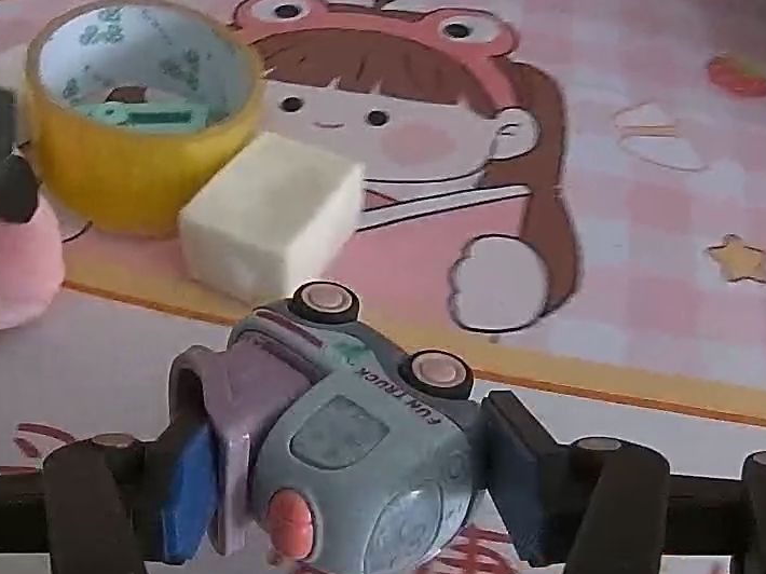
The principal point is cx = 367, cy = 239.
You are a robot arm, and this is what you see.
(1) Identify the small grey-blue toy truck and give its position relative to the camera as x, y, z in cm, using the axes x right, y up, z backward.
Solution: (0.0, -3.5, -11.8)
